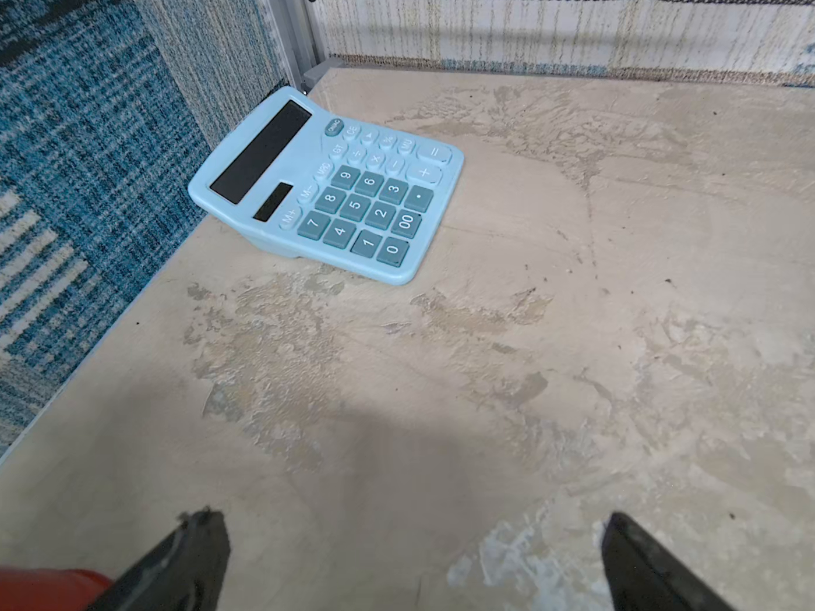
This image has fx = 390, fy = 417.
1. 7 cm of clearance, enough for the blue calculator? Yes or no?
No.
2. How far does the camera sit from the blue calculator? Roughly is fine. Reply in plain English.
Looks like 25 cm.
